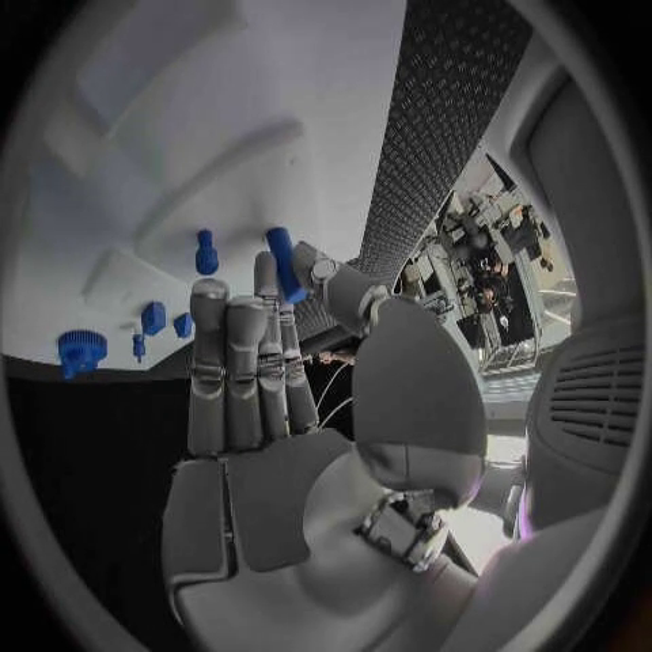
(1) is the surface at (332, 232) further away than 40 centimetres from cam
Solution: no
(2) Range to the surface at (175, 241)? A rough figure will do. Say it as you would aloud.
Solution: nine centimetres
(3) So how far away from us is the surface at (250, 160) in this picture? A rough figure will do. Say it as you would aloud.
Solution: seven centimetres
